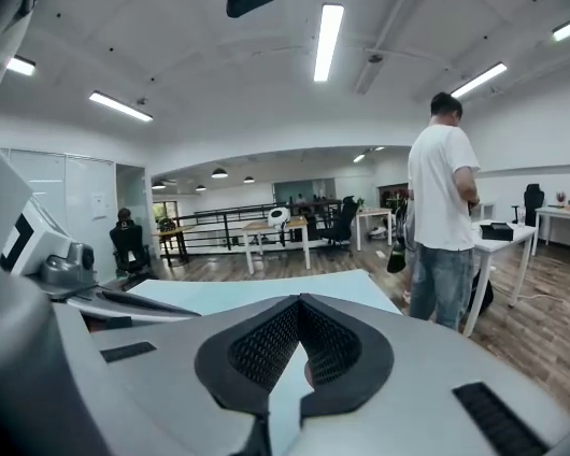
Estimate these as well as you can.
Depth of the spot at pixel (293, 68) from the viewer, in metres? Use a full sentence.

In this image, the depth of the spot at pixel (293, 68) is roughly 1.961 m.

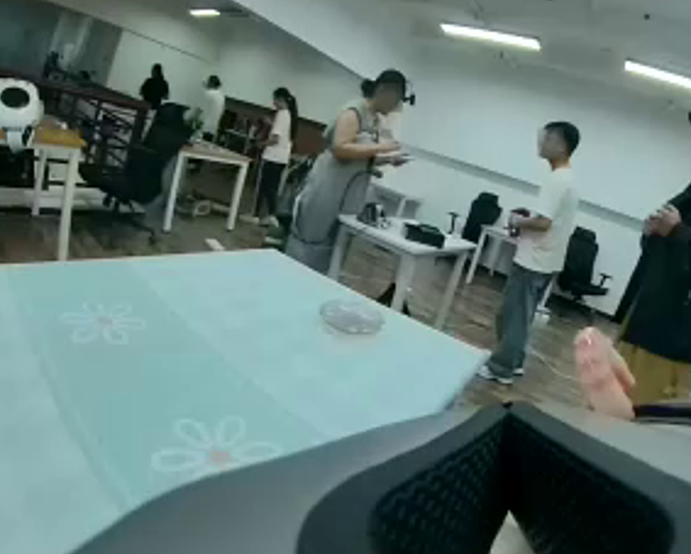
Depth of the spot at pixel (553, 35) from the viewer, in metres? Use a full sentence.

In this image, the depth of the spot at pixel (553, 35) is roughly 3.226 m.

